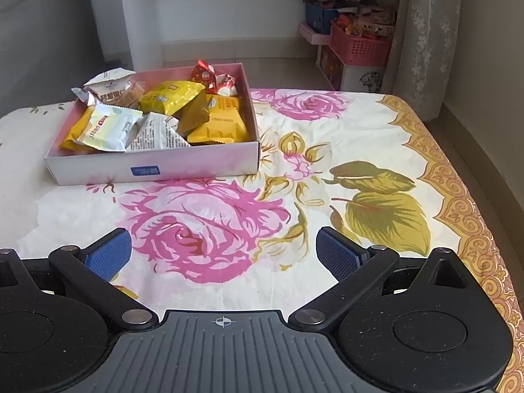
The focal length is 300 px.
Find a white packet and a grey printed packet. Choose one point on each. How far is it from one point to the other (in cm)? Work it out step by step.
White packet: pixel (109, 129), depth ≈ 31.6 cm
Grey printed packet: pixel (157, 135), depth ≈ 31.1 cm
Difference across the image ≈ 5.8 cm
Depth difference = 31.6 − 31.1 = 0.5 cm
Total distance = √(difference across the image² + depth difference²) = √(5.8² + 0.5²) = 5.8 cm
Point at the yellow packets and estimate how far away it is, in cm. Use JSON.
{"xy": [220, 123], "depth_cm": 33.2}
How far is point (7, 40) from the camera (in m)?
0.531
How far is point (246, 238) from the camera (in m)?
0.270
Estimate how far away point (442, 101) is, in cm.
78.6
